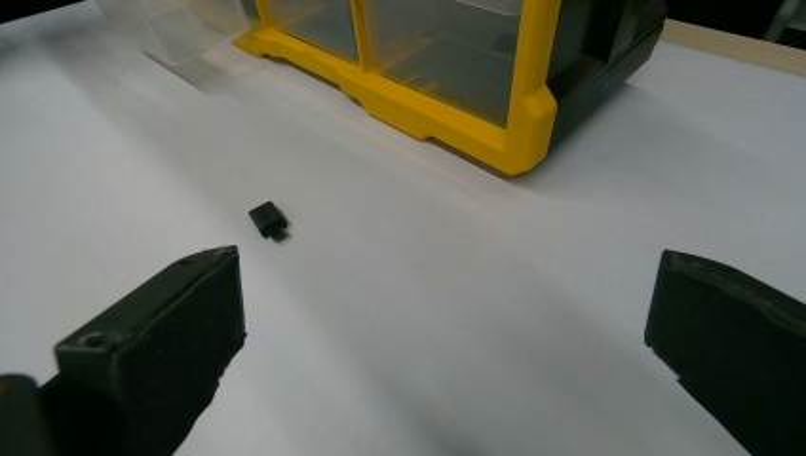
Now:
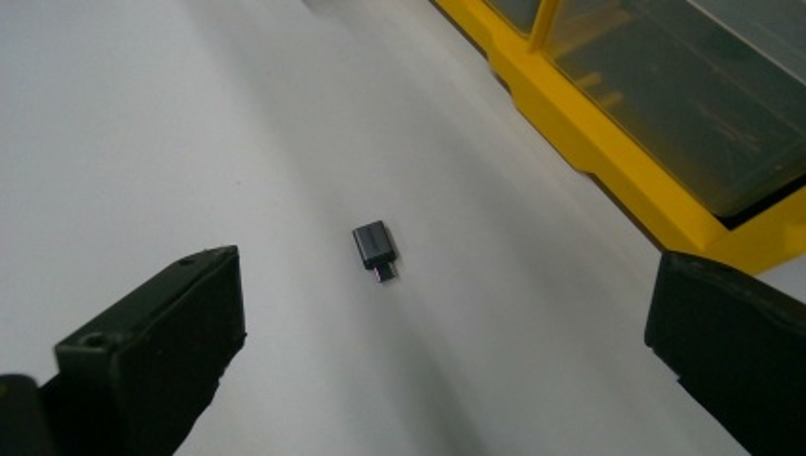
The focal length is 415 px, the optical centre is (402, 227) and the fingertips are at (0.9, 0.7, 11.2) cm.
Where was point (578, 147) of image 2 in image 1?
[415, 121]
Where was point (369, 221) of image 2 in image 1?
[261, 203]
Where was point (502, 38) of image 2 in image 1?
[343, 68]
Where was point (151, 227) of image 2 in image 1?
[81, 255]
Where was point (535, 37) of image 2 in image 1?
[363, 60]
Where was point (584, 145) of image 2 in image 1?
[418, 118]
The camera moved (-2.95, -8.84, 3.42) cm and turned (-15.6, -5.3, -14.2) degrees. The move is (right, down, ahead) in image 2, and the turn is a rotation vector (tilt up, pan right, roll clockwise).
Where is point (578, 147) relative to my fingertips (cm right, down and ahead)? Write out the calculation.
In image 1: (415, 121)
Lens distortion: small
Without the rotation = (415, 121) rotated by (15.6, 5.3, 14.2) degrees = (501, 0)
Shift in y = 0 - 147 = -147 px
Pixels from centre = 0 - 227 = -227 px
Depth = (focal length × move down - pixels from centre × move ahead) / shift = (415 × (-8.84) - (-227) × 3.42) / (-147) = (-3668.6 - (-776.34)) / (-147) = -2892.26 / (-147) = 19.7 cm
Right of the camera = (x - centre x) × depth / focal length = (578 - 402) × 19.7 / 415 = 8.4 cm
Down from the camera = (y - centre y) × depth / focal length = (147 - 227) × 19.7 / 415 = -3.8 cm
From the fingertips = (right, down, depth) - fingertips = (8.4, -3.8, 19.7) - (0.9, 0.7, 11.2) = (7.5, -4.5, 8.5) cm
Between the fingers? no
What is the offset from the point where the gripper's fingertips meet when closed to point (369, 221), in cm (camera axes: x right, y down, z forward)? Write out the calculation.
In image 1: (261, 203)
Lens distortion: small
Without the rotation = (261, 203) rotated by (15.6, 5.3, 14.2) degrees = (320, 57)
Shift in y = 57 - 221 = -164 px
Pixels from centre = 57 - 227 = -170 px
Depth = (focal length × move down - pixels from centre × move ahead) / shift = (415 × (-8.84) - (-170) × 3.42) / (-164) = (-3668.6 - (-581.4)) / (-164) = -3087.2 / (-164) = 18.8 cm
Right of the camera = (x - centre x) × depth / focal length = (369 - 402) × 18.8 / 415 = -1.5 cm
Down from the camera = (y - centre y) × depth / focal length = (221 - 227) × 18.8 / 415 = -0.3 cm
From the fingertips = (right, down, depth) - fingertips = (-1.5, -0.3, 18.8) - (0.9, 0.7, 11.2) = (-2.4, -1.0, 7.6) cm
Between the fingers? no
